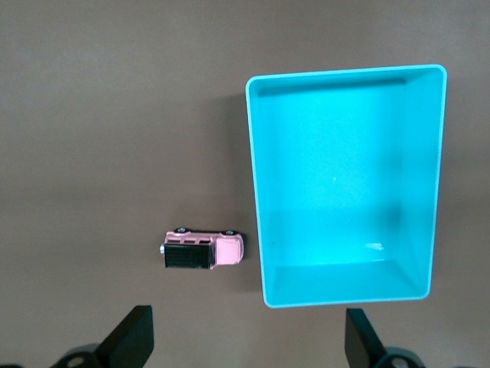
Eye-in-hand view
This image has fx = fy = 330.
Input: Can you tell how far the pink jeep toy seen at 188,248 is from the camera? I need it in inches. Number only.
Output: 18.7
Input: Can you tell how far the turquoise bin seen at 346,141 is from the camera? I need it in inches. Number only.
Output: 19.3
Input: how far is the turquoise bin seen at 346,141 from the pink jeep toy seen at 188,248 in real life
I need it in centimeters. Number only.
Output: 28.0
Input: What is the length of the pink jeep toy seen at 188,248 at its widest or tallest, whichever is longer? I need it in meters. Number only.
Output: 0.120
